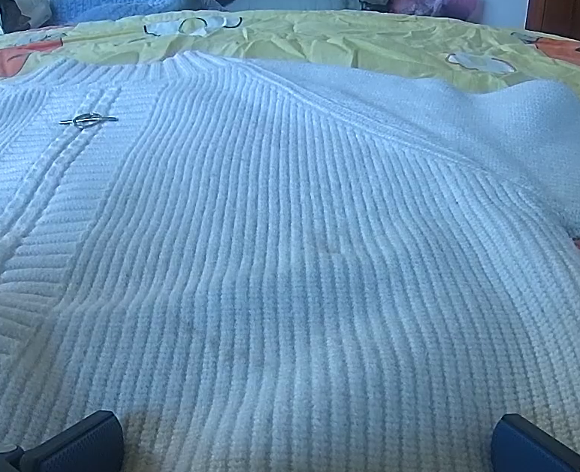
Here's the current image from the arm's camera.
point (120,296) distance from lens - 180 millimetres.
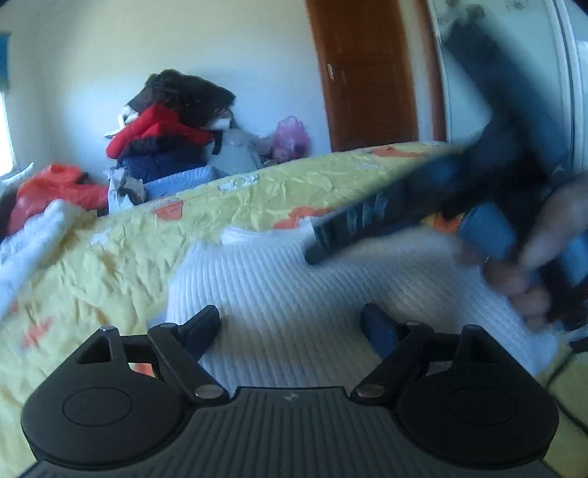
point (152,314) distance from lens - 245 millimetres.
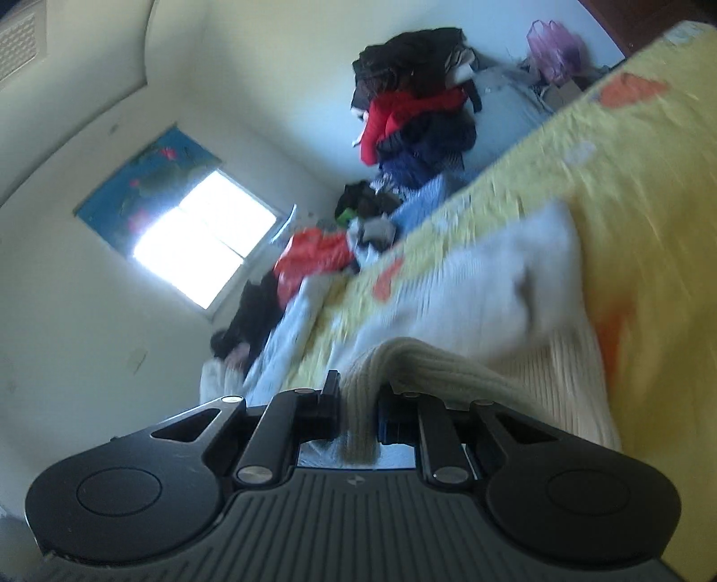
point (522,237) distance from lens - 324 millimetres.
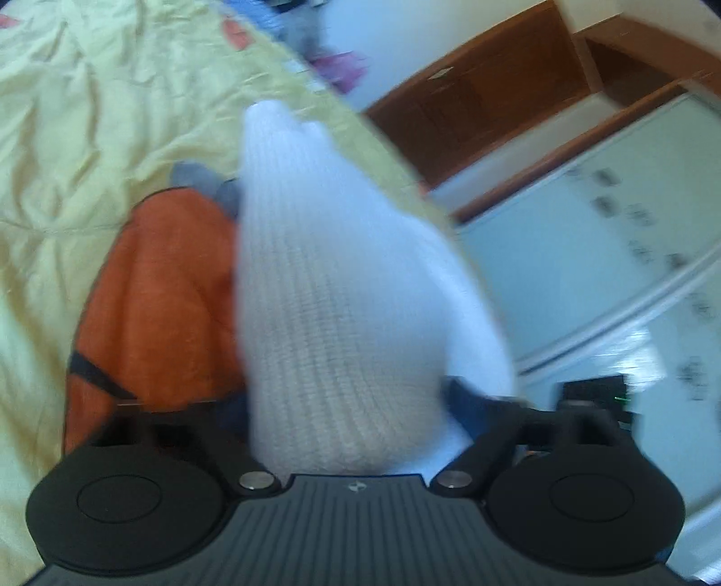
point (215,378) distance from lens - 105 millimetres.
